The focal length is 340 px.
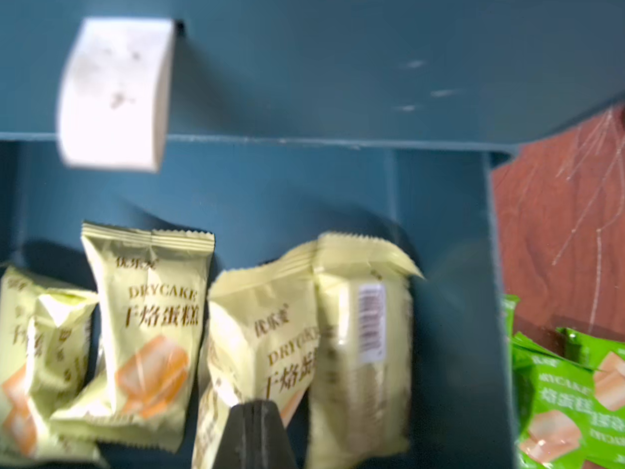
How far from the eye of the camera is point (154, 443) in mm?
122

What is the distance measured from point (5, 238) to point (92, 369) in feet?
0.219

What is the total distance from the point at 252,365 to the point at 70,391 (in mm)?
77

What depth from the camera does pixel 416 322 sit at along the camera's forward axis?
149 millimetres

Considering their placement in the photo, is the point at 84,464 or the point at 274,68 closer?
the point at 274,68

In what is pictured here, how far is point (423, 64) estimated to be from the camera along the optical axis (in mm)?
64

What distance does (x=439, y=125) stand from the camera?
8.5 centimetres

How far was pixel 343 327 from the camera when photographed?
5.21 inches

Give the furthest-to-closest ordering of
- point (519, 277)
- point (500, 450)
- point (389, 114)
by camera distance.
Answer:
point (519, 277), point (500, 450), point (389, 114)

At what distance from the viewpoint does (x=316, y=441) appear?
0.130 metres

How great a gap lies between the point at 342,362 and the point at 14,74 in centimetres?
12.6

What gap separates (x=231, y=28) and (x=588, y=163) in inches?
12.72

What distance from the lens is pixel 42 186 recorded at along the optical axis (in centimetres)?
13.5

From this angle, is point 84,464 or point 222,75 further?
point 84,464

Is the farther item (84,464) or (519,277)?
(519,277)

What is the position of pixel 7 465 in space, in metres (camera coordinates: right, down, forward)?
(-0.118, 0.084, 0.112)

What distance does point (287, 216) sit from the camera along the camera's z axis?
15.3cm

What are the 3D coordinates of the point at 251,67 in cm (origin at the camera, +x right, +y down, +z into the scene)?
(-1.2, -2.9, 6.1)

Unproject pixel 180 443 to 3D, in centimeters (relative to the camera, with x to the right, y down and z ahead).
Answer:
(-5.3, 7.8, 12.7)

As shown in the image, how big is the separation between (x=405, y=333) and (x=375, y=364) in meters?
0.019

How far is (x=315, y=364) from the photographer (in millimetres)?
133

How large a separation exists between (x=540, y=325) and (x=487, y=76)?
244 millimetres

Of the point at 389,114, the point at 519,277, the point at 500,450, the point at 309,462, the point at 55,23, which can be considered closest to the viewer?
the point at 55,23
